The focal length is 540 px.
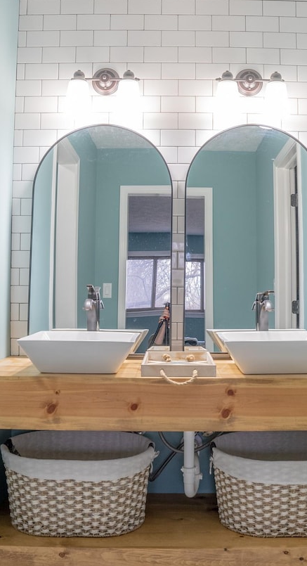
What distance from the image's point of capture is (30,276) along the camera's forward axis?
8.36 ft

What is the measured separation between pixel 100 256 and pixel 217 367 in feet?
2.51

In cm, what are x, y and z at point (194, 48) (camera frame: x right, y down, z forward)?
(20, -112, 257)

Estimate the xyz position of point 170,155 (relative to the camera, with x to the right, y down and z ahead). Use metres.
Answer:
(0.08, -0.61, 2.56)

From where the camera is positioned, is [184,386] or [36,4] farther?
[36,4]

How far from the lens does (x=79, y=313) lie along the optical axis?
8.23 ft

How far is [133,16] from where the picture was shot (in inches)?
102

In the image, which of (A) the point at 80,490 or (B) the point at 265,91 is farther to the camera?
(B) the point at 265,91

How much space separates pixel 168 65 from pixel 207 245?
888 mm

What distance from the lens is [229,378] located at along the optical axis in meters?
1.94

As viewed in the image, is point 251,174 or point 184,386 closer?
point 184,386

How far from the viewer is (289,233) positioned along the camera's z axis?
2.49 metres

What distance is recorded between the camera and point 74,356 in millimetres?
1937

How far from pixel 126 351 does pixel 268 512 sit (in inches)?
32.1

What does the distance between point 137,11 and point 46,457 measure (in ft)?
6.96

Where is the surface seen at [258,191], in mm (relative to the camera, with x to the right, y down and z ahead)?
(491, -428, 2500)

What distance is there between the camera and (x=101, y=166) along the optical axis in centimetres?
254

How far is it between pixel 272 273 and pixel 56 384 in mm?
1123

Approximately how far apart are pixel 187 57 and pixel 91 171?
72 cm

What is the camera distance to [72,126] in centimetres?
259

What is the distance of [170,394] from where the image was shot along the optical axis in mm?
1938
